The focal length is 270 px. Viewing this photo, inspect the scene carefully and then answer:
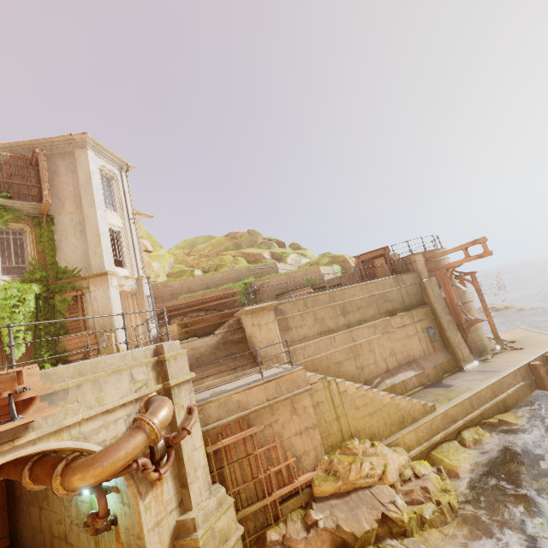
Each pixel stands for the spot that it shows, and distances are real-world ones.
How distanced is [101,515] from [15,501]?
293 inches

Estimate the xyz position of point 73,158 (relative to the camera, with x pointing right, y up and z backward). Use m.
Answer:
(-11.91, 6.83, -16.25)

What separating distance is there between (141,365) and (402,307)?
45.4 ft

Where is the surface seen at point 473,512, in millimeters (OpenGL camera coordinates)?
(5934, -7078, -8133)

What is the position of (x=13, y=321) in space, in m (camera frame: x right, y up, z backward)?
(-12.30, -2.24, -12.92)

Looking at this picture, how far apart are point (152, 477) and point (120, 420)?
4.59 feet

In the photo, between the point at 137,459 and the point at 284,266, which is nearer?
the point at 137,459

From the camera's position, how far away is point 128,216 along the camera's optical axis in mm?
18391

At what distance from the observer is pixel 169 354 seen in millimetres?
7172

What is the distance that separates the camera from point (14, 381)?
426 centimetres

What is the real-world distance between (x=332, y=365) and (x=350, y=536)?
20.6 ft

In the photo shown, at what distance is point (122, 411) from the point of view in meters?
6.09

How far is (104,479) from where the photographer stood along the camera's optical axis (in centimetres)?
506

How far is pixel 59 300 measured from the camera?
14344 millimetres

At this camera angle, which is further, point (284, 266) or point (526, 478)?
point (284, 266)

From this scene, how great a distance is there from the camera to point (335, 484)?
834cm

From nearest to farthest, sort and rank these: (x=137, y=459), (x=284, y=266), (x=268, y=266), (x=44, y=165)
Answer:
1. (x=137, y=459)
2. (x=44, y=165)
3. (x=268, y=266)
4. (x=284, y=266)

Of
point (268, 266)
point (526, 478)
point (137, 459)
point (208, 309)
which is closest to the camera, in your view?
point (137, 459)

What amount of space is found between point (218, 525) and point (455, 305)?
1589cm

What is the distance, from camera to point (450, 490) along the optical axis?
8742mm

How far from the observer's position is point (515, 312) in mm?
36531

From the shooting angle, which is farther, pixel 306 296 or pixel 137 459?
pixel 306 296

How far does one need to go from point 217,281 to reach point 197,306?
3.04 meters
